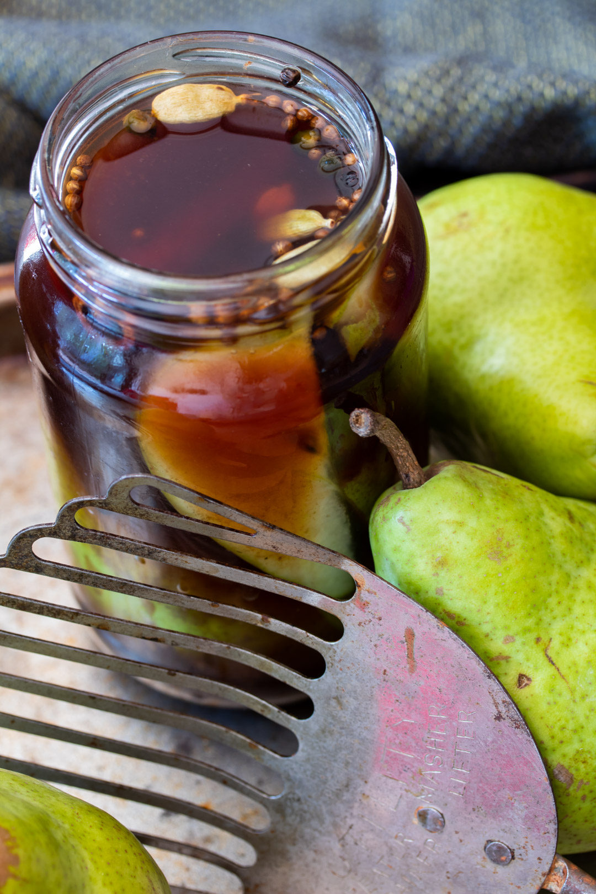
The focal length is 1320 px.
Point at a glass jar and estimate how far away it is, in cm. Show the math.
Location: (226, 358)
Opposite edges: (213, 32), (239, 685)
Apparent size = sqrt((239 - 213)**2 + (685 - 32)**2) = 654 px
Real size ~ 13.0 cm
Depth = focal length * real size / apparent size = 1320 * 13.0 / 654 = 26.2 cm
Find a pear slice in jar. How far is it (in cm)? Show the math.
Location: (252, 444)
Opposite edges: (185, 350), (351, 589)
Apparent size = sqrt((351 - 185)**2 + (589 - 350)**2) = 291 px
Real size ~ 5.7 cm
Depth = focal length * real size / apparent size = 1320 * 5.7 / 291 = 25.9 cm
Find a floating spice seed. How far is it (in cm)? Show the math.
Location: (195, 103)
Opposite edges: (151, 108), (248, 96)
Apparent size = sqrt((248 - 151)**2 + (108 - 96)**2) = 98 px
Real size ~ 2.1 cm
Depth = focal length * real size / apparent size = 1320 * 2.1 / 98 = 28.3 cm
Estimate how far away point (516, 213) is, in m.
0.329
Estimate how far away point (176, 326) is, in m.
0.245
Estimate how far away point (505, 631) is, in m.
0.265
